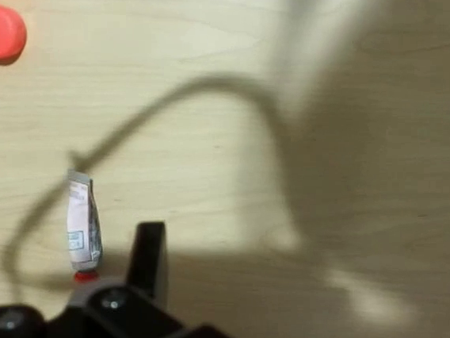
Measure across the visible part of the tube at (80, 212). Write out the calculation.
Actual size ≈ 7.7 cm
Endpoints: (76, 171), (88, 279)
Apparent size = sqrt((88 - 76)^2 + (279 - 171)^2) = 109 px
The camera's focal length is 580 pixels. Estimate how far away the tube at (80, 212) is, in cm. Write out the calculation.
Distance from the camera = focal length * actual size / apparent size = 580 * 7.7 / 109 = 41.0 cm
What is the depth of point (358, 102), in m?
0.38
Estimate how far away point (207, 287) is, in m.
0.43
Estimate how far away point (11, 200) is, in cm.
42.3
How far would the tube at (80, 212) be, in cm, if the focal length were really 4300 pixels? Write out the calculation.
Distance from the camera = focal length * actual size / apparent size = 4300 * 7.7 / 109 = 303.8 cm
